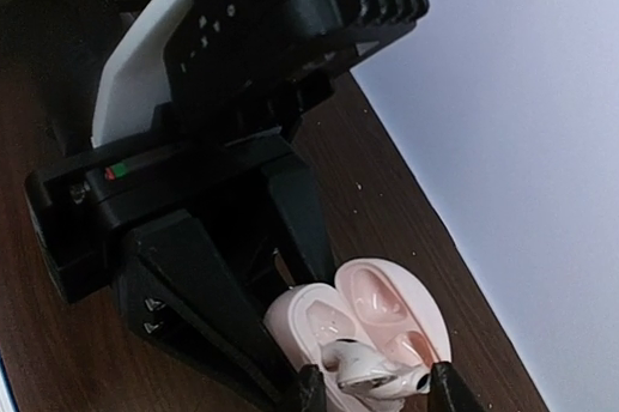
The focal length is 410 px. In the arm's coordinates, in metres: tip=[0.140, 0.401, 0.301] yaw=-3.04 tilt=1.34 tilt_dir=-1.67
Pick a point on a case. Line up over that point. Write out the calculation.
Case: at (343, 313)
Spot straight below the gripper: (377, 382)
Gap right in the picture ≈ -0.008 m
Gap up in the picture ≈ 0.020 m
Picture right, in the arm's axes = (cos(yaw), sin(yaw)) = (cos(-3.04), sin(-3.04)) = (-0.995, -0.101)
Picture up, in the arm's axes = (-sin(yaw), cos(yaw)) = (0.101, -0.995)
Move = gap right × picture right + gap up × picture up = -0.008 × (-0.995, -0.101) + 0.020 × (0.101, -0.995) = (0.010, -0.019) m
New position = tip + move = (0.140, 0.401) + (0.010, -0.019) = (0.150, 0.382) m
Length of the move = √(0.010² + (-0.019)²) = 0.021 m
Lined up already (within 0.02 m)? 0.021 ≥ 0.02, so no
